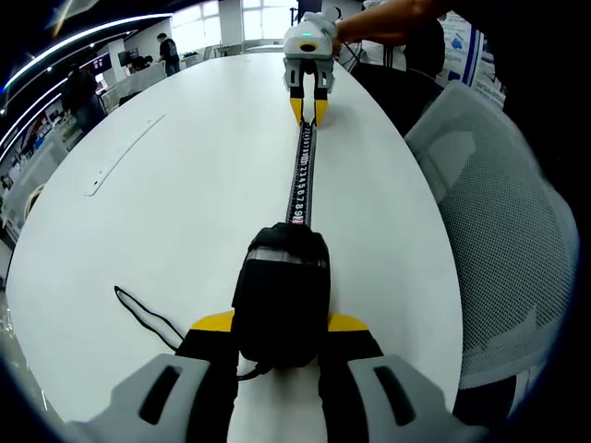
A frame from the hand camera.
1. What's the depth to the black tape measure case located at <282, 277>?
78 mm
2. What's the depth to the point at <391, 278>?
162 mm
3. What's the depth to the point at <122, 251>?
165 mm
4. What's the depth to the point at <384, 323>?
138 mm
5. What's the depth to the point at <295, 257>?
82 mm
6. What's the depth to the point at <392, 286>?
157 mm
